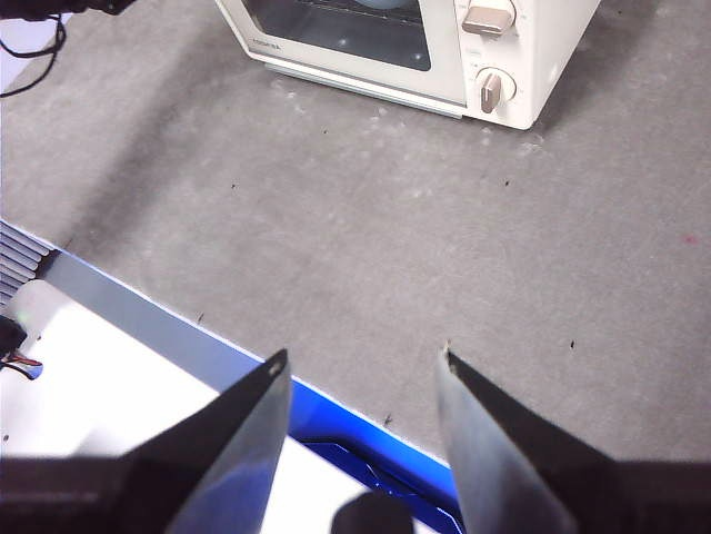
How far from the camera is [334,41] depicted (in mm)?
512

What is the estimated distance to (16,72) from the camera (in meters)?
0.772

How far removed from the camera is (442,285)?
455 mm

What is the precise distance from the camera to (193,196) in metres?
0.576

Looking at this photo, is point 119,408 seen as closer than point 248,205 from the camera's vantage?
Yes

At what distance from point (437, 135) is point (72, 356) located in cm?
43.9

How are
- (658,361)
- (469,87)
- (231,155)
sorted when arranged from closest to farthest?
(658,361)
(469,87)
(231,155)

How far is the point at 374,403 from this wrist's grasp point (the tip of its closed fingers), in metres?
0.307

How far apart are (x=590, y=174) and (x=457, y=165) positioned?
4.85 inches

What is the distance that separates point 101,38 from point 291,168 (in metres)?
0.434

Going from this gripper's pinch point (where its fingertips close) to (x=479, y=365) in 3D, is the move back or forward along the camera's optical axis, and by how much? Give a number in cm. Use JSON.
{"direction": "forward", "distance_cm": 28.4}

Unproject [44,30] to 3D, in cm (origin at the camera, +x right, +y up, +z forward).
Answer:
(-50.6, 37.1, 79.1)

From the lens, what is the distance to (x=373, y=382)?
0.434 m

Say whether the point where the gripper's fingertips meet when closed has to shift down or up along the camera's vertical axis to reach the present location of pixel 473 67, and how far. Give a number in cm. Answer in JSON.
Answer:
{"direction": "up", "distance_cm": 19.5}

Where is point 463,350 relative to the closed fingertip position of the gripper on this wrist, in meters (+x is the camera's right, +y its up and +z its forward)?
(0.085, -0.047, 0.292)

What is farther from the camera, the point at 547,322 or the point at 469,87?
the point at 469,87

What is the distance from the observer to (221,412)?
9.4 cm

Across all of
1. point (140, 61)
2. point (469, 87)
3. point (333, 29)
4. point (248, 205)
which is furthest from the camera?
point (140, 61)

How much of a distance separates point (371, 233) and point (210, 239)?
180 mm

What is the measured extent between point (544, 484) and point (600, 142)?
0.470 m

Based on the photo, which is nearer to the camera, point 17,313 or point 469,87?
point 469,87

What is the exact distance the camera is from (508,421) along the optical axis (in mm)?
93

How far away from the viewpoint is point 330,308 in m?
0.474

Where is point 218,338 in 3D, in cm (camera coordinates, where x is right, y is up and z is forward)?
(-14.4, -7.2, 49.5)

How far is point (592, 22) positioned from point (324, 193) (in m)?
0.338

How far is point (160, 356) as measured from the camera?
0.496m

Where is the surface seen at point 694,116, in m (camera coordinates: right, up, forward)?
(0.303, 0.137, 0.461)
